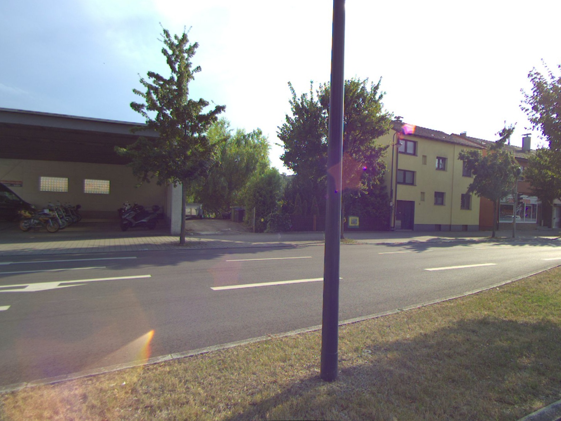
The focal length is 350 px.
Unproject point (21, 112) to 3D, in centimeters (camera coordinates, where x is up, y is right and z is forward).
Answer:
(389, -1062, 1504)

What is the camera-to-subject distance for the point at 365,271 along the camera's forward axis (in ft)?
28.0

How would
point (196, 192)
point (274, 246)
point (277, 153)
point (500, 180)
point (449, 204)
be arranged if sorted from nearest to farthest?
point (274, 246)
point (277, 153)
point (500, 180)
point (449, 204)
point (196, 192)

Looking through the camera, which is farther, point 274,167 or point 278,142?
point 274,167

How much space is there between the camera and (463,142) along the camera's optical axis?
28.5m

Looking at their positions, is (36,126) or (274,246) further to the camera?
(36,126)

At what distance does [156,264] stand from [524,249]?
14.4 metres

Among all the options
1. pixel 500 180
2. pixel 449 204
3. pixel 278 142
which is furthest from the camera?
pixel 449 204

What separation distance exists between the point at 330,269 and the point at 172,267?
3867 millimetres

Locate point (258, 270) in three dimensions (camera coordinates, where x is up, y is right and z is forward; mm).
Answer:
(-1390, -526, 8383)

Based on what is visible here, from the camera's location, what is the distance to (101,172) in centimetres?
3360

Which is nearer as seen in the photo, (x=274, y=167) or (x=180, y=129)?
(x=180, y=129)

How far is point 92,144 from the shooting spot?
23.2 meters

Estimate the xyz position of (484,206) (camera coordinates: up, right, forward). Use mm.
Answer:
(411, 19802, 32200)

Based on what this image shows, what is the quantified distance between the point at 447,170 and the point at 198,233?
21.0 m

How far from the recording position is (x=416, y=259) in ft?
35.1

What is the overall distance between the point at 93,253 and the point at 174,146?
5.02 m

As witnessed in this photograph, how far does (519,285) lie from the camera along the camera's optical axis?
248 inches

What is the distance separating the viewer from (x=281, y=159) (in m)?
17.0

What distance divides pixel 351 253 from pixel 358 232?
9.89m

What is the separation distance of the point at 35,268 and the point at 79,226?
12101mm

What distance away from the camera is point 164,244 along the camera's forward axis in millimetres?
13696

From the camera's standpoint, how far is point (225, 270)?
834cm
